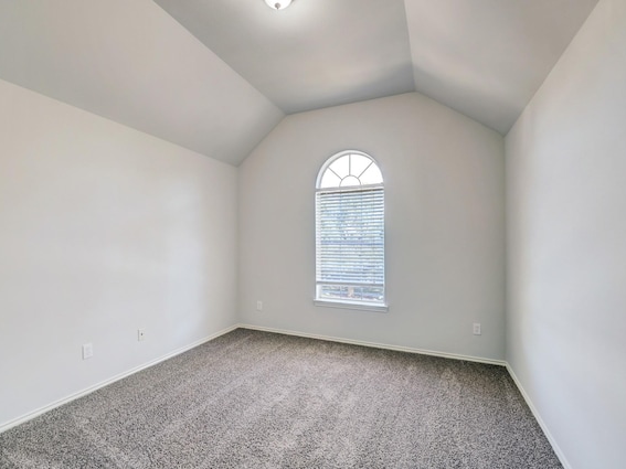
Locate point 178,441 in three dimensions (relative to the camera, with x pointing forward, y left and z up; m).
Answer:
(1.89, 0.85, -1.31)

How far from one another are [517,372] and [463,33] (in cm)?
273

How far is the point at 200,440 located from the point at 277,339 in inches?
77.6

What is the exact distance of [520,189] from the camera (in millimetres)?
2611

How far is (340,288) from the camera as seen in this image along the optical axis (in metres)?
3.86

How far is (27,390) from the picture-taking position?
2127mm

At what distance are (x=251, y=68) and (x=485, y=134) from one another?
2.46m

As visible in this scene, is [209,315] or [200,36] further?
[209,315]

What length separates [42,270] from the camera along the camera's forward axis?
2.23 m

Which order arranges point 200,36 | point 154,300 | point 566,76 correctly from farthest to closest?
point 154,300
point 200,36
point 566,76

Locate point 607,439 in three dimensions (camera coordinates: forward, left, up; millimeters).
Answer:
(1336, -1256, -878)

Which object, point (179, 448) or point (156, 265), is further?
point (156, 265)

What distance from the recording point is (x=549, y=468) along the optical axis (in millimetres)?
1721

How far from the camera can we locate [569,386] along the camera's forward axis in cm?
170

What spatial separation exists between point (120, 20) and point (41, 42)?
525 millimetres

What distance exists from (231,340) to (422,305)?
2.35m

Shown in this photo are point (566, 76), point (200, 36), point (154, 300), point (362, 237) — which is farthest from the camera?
point (362, 237)

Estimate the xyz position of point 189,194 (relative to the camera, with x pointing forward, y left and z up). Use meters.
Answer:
(3.62, 1.49, 0.48)

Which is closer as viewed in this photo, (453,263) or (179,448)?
(179,448)

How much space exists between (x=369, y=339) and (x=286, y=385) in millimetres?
1336

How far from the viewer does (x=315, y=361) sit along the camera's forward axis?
320cm

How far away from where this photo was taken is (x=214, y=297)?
13.1 ft

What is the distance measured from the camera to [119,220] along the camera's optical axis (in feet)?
9.21
